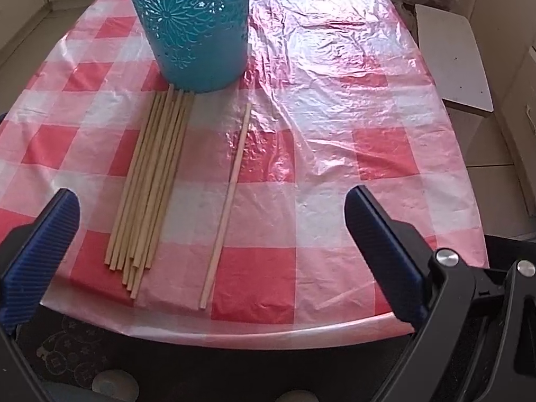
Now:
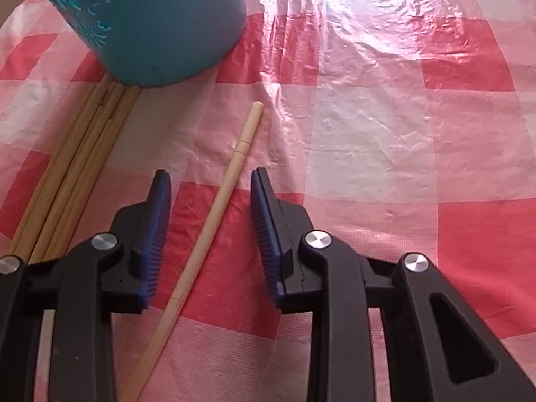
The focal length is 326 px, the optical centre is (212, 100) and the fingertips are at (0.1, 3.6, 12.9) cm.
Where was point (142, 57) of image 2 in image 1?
[207, 74]
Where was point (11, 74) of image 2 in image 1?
[80, 87]
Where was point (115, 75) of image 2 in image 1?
[179, 86]
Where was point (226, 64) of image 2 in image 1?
[242, 80]
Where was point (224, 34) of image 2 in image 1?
[241, 65]
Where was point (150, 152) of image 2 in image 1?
[213, 121]
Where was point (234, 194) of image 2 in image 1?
[261, 133]
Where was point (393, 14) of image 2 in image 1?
[325, 55]
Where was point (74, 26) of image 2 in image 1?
[166, 56]
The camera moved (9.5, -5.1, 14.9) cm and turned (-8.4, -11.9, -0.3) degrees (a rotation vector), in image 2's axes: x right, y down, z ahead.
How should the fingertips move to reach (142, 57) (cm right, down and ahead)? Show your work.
In image 1: (207, 74)
Lens distortion: small
Corrected for the turn = (207, 74) rotated by (8.4, 11.9, 0.3) degrees = (277, 24)
Shift in x = 277 − 142 = 135 px
Pixels from centre = 277 − 212 = 65 px
Depth = (focal length × move right − pixels from centre × move ahead) ÷ shift = (326 × 9.5 − 65 × 14.9) ÷ 135 = (3097 − 968.5) ÷ 135 = 2128.5 ÷ 135 = 15.8 cm
Right of the camera = (x − centre x) × depth ÷ focal length = (142 − 212) × 15.8 ÷ 326 = -3.4 cm
Down from the camera = (y − centre y) × depth ÷ focal length = (57 − 100) × 15.8 ÷ 326 = -2.1 cm
From the fingertips = (right, down, depth) − fingertips = (-3.4, -2.1, 15.8) − (0.1, 3.6, 12.9) = (-3.5, -5.7, 2.9) cm
Between the fingers? no
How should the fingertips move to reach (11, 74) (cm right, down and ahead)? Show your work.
In image 1: (80, 87)
Lens distortion: too large to triangulate
Depth ≈ 24.5 cm
Right of the camera ≈ -17.5 cm
Down from the camera ≈ -2.3 cm
From the fingertips = (right, down, depth) − fingertips = (-17.5, -2.3, 24.5) − (0.1, 3.6, 12.9) = (-17.6, -5.9, 11.6) cm
Between the fingers? no
